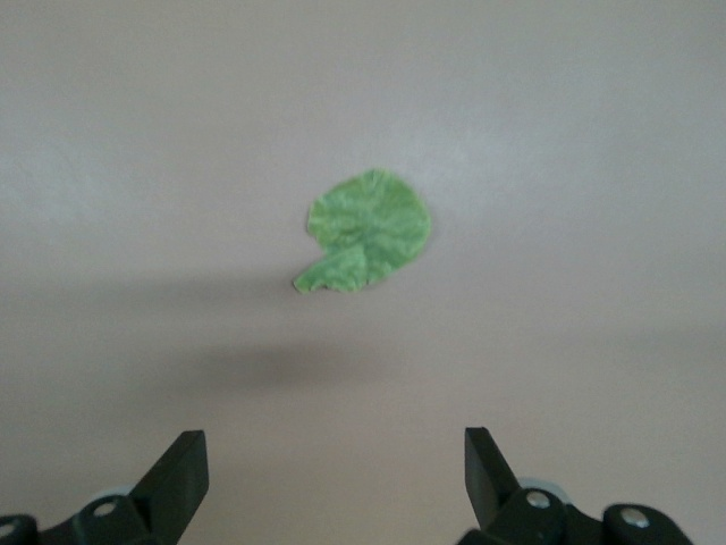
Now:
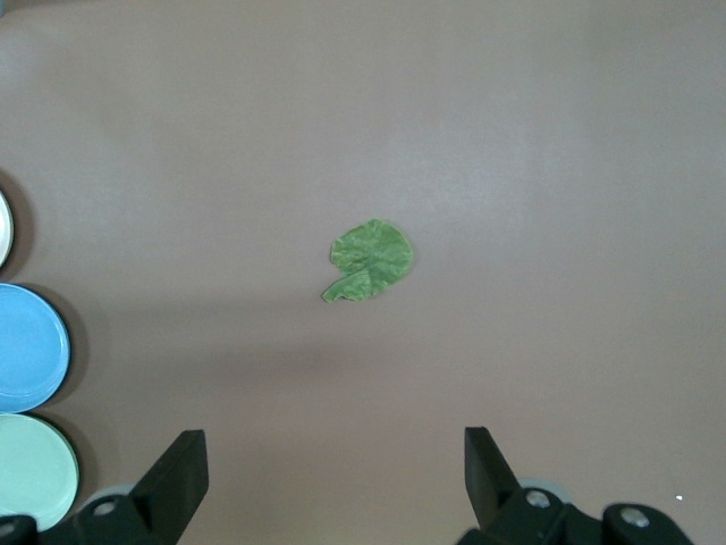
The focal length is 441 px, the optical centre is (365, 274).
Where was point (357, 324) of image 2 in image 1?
[345, 326]
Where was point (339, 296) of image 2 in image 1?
[319, 285]
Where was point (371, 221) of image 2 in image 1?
[370, 173]
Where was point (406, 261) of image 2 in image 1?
[420, 235]
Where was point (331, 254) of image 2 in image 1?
[308, 222]
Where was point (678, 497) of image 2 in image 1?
out of view
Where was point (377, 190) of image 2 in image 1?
[379, 125]
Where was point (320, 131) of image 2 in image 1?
[294, 30]
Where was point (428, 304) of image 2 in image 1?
[450, 299]
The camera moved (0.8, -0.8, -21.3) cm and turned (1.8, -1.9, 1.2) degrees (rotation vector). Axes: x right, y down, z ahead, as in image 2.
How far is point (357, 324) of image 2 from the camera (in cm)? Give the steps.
Same point in image 1: (345, 326)
Lens distortion: small
Without the rotation = (345, 326) rotated by (-1.8, 1.9, -1.2) degrees = (361, 340)
Shift in y = 340 - 324 = 16 px
Pixels from centre = 340 - 274 = 66 px
Depth = (focal length * move down - pixels from centre * move ahead) / shift = (441 * (-0.8) - 66 * (-21.3)) / 16 = (-352.8 - (-1405.8)) / 16 = 1053 / 16 = 65.8 cm
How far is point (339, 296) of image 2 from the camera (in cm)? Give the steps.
Same point in image 1: (319, 285)
Lens distortion: small
Without the rotation = (319, 285) rotated by (-1.8, 1.9, -1.2) degrees = (334, 300)
Shift in x = 334 - 339 = -5 px, too small to triangulate
Estimated depth ~ 65.3 cm
